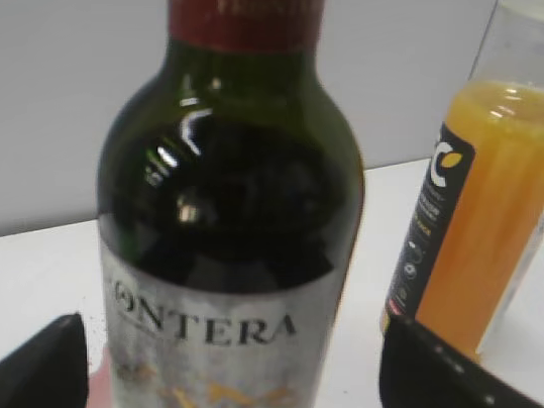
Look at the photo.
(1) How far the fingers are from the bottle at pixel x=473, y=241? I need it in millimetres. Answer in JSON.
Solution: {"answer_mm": 138}
